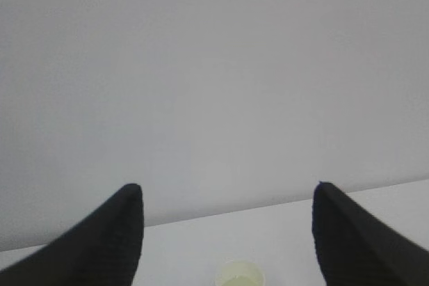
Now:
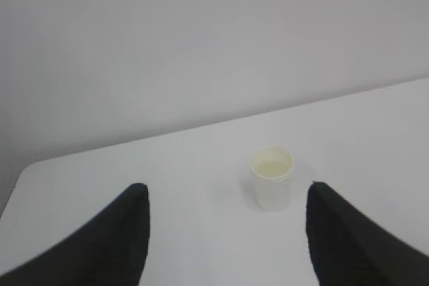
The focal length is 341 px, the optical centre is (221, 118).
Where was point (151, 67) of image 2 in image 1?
[119, 157]
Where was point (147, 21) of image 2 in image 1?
[121, 113]
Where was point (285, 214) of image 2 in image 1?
out of view
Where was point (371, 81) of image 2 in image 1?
[341, 186]
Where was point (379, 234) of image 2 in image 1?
on the gripper
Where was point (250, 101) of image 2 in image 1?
[220, 198]
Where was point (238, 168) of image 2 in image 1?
[200, 278]
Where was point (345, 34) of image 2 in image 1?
[315, 139]
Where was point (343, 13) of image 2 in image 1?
[313, 119]
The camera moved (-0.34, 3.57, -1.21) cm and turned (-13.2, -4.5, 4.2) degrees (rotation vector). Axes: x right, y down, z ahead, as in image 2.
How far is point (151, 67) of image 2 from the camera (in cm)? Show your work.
In image 1: (119, 157)
Lens distortion: small
With the camera's turn undone = (119, 157) rotated by (13.2, 4.5, -4.2) degrees = (148, 84)
Shift in y = 84 - 67 = 17 px
Pixels from centre = 84 - 118 = -34 px
Depth = (focal length * move down - pixels from centre * move ahead) / shift = (341 * 3.57 - (-34) * (-1.21)) / 17 = (1217.37 - 41.14) / 17 = 1176.23 / 17 = 69.2 cm
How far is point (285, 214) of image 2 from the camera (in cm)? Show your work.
In image 1: out of view, so can't triangulate
Depth by eye ~ 52.3 cm
